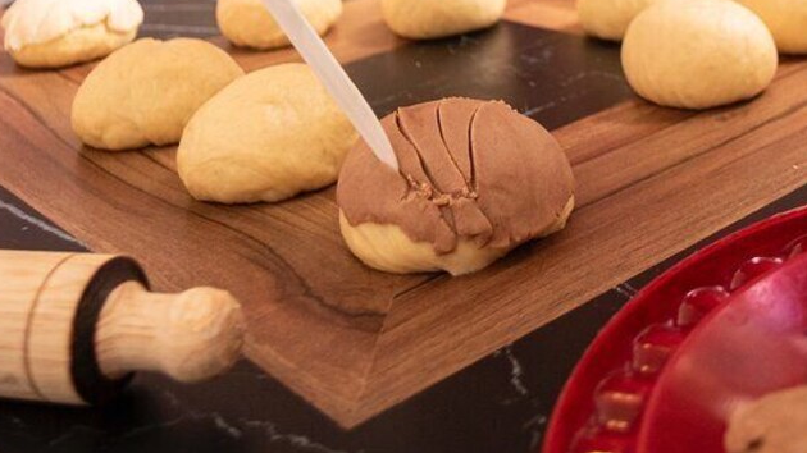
What's the camera depth reading for the dough ball with white topping at pixel (69, 21) (cm)? Use a full sentence.
From the viewpoint of this photo, the dough ball with white topping at pixel (69, 21) is 94.6 cm away.
If you measured from the camera, would the wooden rolling pin handle at pixel (168, 333) or the round bread roll at pixel (454, 188) be closer? Use a full sentence.
Between the wooden rolling pin handle at pixel (168, 333) and the round bread roll at pixel (454, 188), the one more in the foreground is the wooden rolling pin handle.
Looking at this photo, what's the depth of the spot at pixel (232, 443) (cm)? Use a full sentence.
In this image, the depth of the spot at pixel (232, 443) is roughly 57.0 cm.
